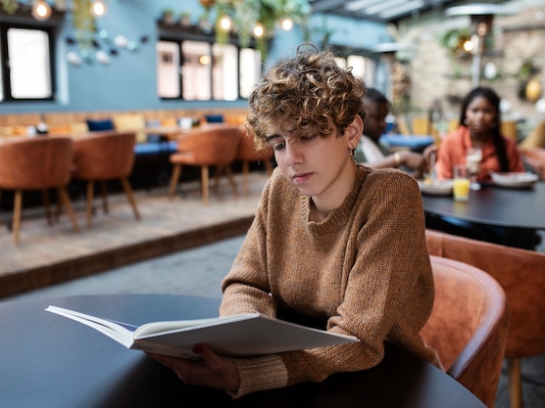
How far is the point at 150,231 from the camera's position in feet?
16.1

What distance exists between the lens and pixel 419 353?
1.08 m

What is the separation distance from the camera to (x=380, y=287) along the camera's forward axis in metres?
0.98

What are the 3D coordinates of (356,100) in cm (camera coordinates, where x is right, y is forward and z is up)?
(15, 106, 19)

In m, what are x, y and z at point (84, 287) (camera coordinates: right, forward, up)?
(-1.25, 3.89, -0.55)

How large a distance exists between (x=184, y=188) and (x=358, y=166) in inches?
256

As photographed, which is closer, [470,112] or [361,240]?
[361,240]

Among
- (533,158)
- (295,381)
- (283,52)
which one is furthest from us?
(533,158)

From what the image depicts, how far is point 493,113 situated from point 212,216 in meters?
2.99

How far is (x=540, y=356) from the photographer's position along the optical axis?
106 inches

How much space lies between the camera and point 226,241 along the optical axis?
206 inches

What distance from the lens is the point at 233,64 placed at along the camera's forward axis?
35.6 ft

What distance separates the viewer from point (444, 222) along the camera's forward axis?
9.55 feet

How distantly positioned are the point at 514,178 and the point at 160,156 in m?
5.38

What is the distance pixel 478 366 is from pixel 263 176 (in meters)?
7.66

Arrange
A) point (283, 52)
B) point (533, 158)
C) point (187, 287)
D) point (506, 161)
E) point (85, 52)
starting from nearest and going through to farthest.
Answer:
point (283, 52)
point (506, 161)
point (187, 287)
point (533, 158)
point (85, 52)

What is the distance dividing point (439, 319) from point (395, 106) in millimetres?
13039

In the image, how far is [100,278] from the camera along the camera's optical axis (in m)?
4.11

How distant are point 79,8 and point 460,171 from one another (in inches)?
225

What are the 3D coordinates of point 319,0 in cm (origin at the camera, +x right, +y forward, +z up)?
(90, 1124, 395)

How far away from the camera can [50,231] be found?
4986 millimetres

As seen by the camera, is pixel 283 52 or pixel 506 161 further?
pixel 506 161
